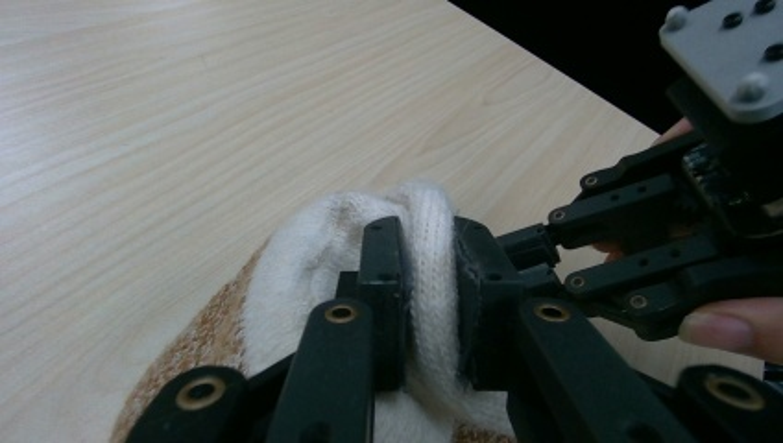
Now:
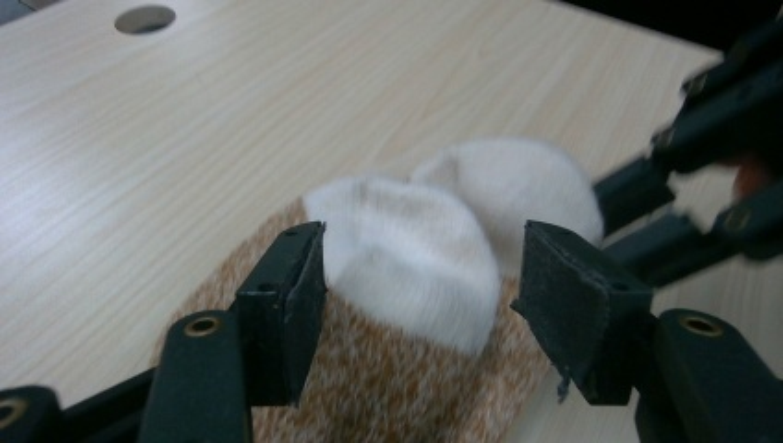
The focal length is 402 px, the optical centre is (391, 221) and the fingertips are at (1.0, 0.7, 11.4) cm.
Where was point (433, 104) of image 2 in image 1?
[434, 139]
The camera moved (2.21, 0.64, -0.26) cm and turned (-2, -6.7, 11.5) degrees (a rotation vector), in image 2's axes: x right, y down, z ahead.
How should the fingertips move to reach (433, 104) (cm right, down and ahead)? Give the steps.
Match in image 1: (434, 139)
Lens distortion: small
With the camera's turn undone = (434, 139) rotated by (2, 6.7, -11.5) degrees = (463, 111)
Parallax in x = 463 - 433 = 30 px
Pixels from centre = 463 - 391 = 72 px
Depth = (focal length * move right - pixels from centre * move ahead) / parallax = (402 * 2.21 - 72 * (-0.26)) / 30 = (888.42 - (-18.72)) / 30 = 907.14 / 30 = 30.2 cm
Right of the camera = (x - centre x) * depth / focal length = (433 - 391) * 30.2 / 402 = 3.2 cm
Down from the camera = (y - centre y) * depth / focal length = (104 - 221) * 30.2 / 402 = -8.8 cm
From the fingertips = (right, down, depth) - fingertips = (3.2, -8.8, 30.2) - (1.0, 0.7, 11.4) = (2.2, -9.5, 18.8) cm
Between the fingers? no
